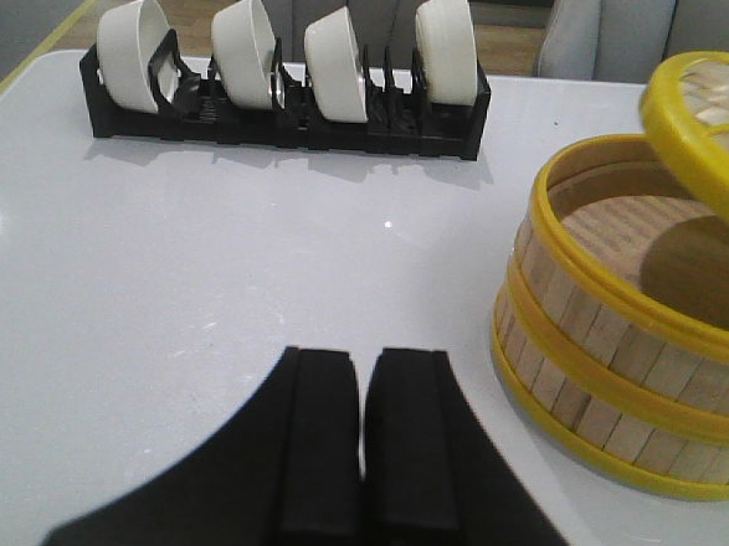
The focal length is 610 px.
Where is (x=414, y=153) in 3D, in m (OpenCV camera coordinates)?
(0.054, -0.129, 0.653)

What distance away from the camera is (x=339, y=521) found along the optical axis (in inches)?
2.90

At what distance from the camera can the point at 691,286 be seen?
1.244ft

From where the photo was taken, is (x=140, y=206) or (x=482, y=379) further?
(x=140, y=206)

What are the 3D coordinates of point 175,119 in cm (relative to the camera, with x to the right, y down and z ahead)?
(-19.5, -15.8, 62.6)

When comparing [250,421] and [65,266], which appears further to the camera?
[65,266]

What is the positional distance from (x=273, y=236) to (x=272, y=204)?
0.050m

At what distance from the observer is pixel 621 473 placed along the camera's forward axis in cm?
37.3

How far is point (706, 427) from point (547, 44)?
0.711m

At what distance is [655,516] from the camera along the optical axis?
1.190 ft

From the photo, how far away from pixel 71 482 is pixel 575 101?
2.355ft

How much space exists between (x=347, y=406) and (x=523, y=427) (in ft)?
1.091

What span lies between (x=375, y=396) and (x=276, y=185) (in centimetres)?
50.9

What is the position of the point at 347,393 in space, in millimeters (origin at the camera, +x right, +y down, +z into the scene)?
(-3, 20, 100)

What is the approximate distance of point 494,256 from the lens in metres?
0.537

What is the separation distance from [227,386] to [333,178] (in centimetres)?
27.5

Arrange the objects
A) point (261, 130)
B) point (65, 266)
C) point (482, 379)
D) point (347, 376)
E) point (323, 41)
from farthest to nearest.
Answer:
1. point (261, 130)
2. point (323, 41)
3. point (65, 266)
4. point (482, 379)
5. point (347, 376)

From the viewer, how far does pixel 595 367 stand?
0.346m

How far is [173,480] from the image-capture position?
75 millimetres

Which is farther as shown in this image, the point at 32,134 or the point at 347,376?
the point at 32,134

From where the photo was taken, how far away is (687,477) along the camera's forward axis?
1.185 ft

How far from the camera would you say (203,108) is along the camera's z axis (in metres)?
0.661

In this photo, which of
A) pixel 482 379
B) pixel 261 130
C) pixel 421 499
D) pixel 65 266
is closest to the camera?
pixel 421 499
